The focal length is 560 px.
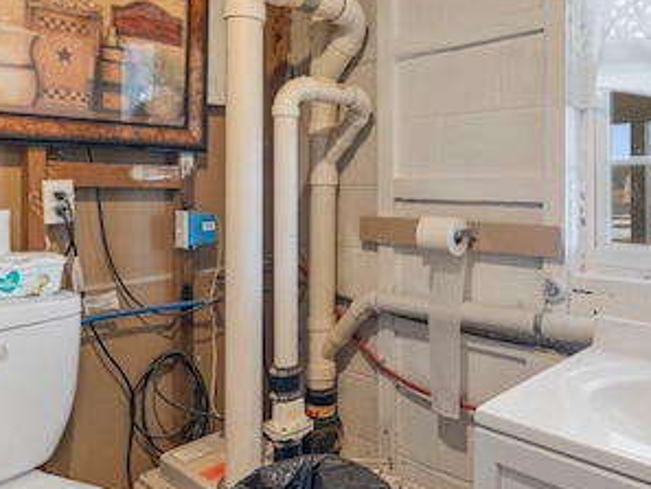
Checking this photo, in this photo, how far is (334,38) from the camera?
191cm

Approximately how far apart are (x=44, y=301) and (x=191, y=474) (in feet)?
2.25

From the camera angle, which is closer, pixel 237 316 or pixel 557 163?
pixel 557 163

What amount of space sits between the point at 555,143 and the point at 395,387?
99cm

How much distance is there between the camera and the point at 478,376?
1644 mm

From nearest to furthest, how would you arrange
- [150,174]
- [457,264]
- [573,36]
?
1. [573,36]
2. [457,264]
3. [150,174]

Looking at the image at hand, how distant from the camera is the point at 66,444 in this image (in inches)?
77.2

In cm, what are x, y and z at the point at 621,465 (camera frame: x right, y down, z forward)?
(45, 33, 82)

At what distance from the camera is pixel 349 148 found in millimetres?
1999

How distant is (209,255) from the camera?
2171 mm

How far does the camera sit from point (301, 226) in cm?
226

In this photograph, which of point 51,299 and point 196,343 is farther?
point 196,343

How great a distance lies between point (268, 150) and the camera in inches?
87.8

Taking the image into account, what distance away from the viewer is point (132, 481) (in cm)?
210

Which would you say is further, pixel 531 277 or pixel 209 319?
pixel 209 319

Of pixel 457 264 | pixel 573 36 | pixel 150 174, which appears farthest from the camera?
pixel 150 174

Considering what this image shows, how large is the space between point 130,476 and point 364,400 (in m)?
0.79

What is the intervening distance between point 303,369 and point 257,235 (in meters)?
0.69

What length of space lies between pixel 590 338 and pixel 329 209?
100cm

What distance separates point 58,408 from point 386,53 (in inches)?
54.2

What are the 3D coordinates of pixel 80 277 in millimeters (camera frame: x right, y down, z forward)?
(-698, 78, 1848)

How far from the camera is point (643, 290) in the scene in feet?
4.13

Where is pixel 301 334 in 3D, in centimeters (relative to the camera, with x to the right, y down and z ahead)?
(-7, 33, 227)
